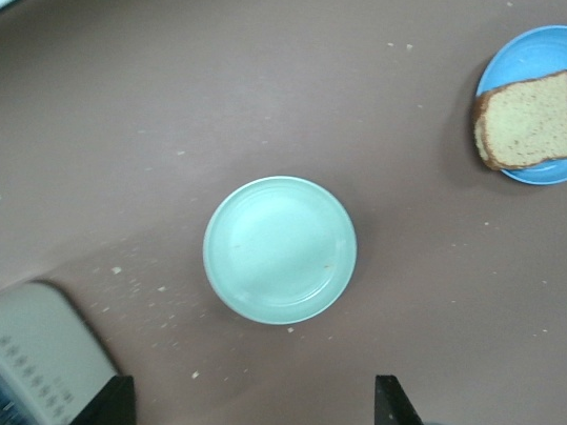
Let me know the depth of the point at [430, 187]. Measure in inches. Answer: Its depth is about 21.8 in.
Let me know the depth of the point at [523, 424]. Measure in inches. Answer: Its depth is about 23.8 in.
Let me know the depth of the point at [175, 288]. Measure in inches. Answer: Its depth is about 21.7 in.
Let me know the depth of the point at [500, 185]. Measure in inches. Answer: Its depth is about 22.0 in.
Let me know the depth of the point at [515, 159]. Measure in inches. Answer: Its depth is about 20.1 in.
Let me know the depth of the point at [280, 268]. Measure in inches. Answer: Its depth is about 21.7 in.
